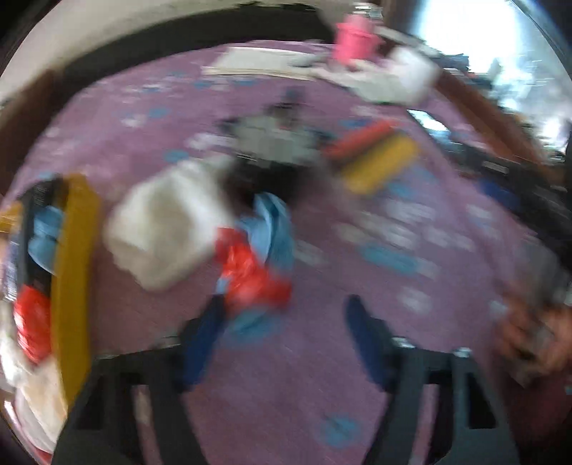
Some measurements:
**Give me the depth of the point at (300,275).**
About 14.8 cm

**Distance of the point at (323,208) from the lens?**
About 17.8 cm

**Answer this for the image: the point at (261,276) closer to the camera than the point at (126,91)? True or false?**
True

**What is the true 3D distance from the point at (342,106) to the point at (388,166)?**
About 16.8 cm

**How far does the camera sit from the point at (292,410)?**
About 10.5 cm

**distance camera the point at (342,106)**
About 27.1 cm

